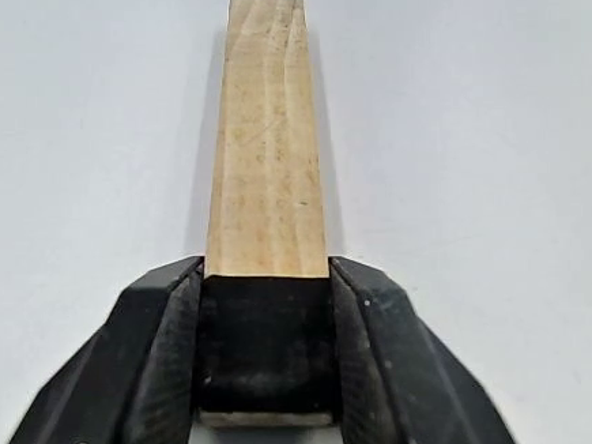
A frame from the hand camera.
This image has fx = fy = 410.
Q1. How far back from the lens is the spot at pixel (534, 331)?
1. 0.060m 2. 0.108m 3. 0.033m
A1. 2

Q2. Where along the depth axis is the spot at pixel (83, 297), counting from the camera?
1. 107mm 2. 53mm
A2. 1

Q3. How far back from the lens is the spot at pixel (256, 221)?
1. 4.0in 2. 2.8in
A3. 1

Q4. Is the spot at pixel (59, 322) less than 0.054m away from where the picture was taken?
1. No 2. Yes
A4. 1

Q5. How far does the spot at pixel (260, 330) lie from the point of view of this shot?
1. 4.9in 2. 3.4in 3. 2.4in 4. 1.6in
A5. 2

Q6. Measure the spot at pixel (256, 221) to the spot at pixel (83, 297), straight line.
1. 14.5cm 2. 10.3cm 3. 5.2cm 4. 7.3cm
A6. 3

